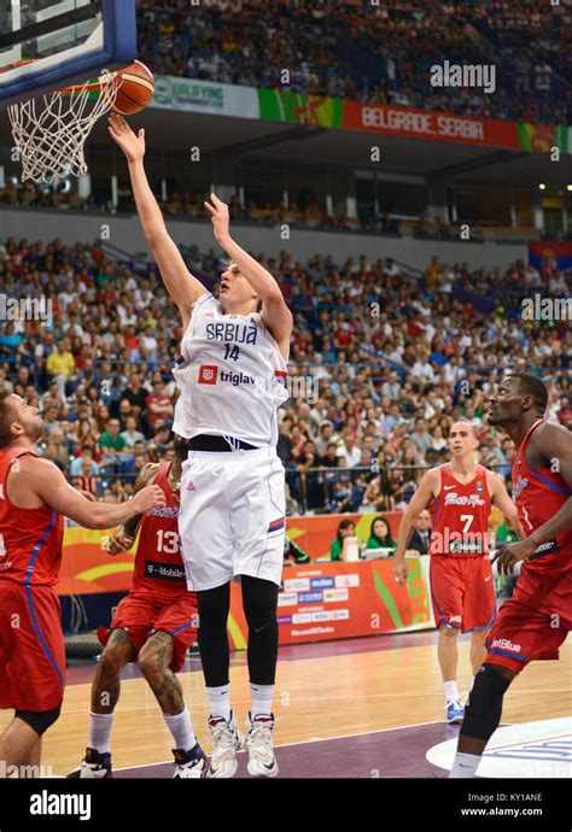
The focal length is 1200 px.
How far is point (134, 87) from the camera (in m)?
6.996
